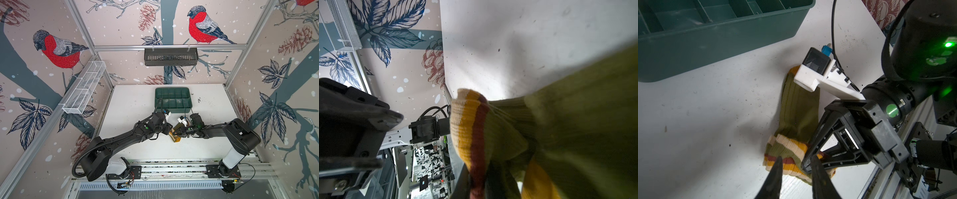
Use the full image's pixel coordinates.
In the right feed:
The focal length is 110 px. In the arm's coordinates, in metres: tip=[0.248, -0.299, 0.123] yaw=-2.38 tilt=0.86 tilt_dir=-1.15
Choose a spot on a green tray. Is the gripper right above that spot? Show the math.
Green tray: pixel (720, 39)
Spot straight below the gripper: (781, 154)
Gap right in the picture ≈ -0.090 m
Gap up in the picture ≈ 0.139 m
Picture right, in the arm's axes = (cos(yaw), sin(yaw)) = (cos(-2.38), sin(-2.38)) = (-0.724, -0.690)
Picture up, in the arm's axes = (-sin(yaw), cos(yaw)) = (0.690, -0.724)
Move = gap right × picture right + gap up × picture up = -0.090 × (-0.724, -0.690) + 0.139 × (0.690, -0.724) = (0.161, -0.039) m
Goal = tip + move = (0.248, -0.299) + (0.161, -0.039) = (0.409, -0.338) m
Distance to move = √(0.161² + (-0.039)²) = 0.166 m
Lined up (within 0.02 m)? 0.166 ≥ 0.02, so no
